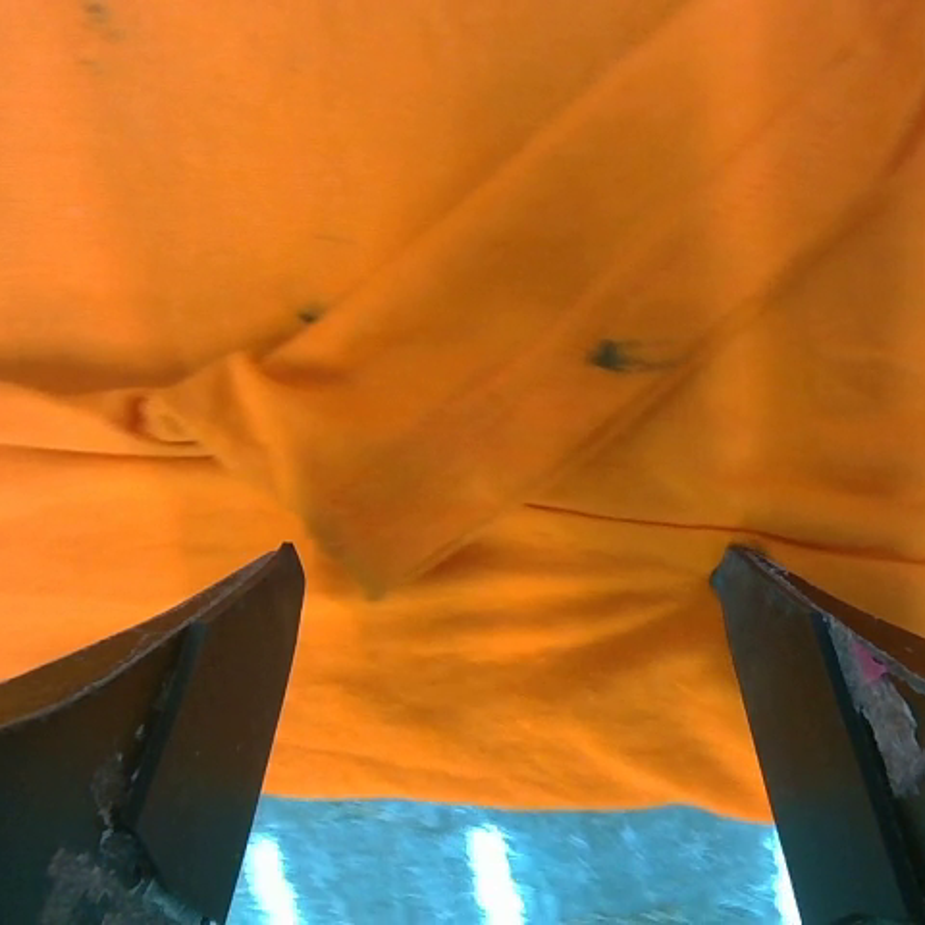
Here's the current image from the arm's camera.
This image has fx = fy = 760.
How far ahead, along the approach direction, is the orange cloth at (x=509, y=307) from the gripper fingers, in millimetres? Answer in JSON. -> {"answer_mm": 35}
